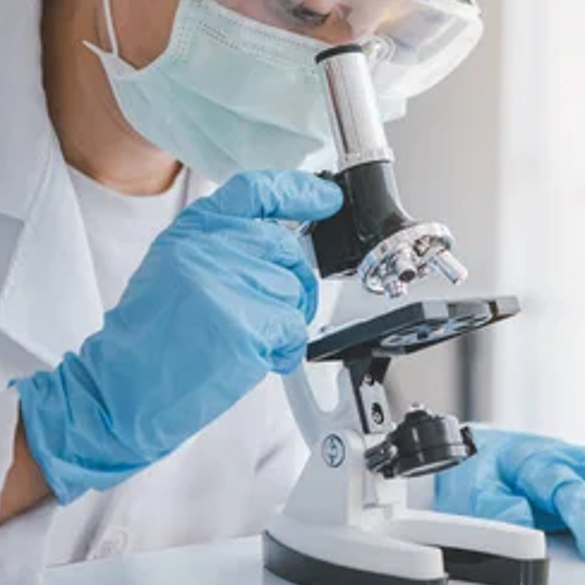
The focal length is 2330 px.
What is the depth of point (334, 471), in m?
0.882
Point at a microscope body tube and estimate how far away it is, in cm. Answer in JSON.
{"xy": [372, 193], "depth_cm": 90.9}
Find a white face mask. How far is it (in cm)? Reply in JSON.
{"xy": [228, 92], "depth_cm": 105.0}
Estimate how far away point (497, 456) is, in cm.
102.0
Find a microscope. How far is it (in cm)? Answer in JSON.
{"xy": [360, 427], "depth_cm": 88.7}
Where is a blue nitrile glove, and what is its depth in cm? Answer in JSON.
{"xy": [183, 334], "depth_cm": 90.0}
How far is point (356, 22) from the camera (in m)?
1.015
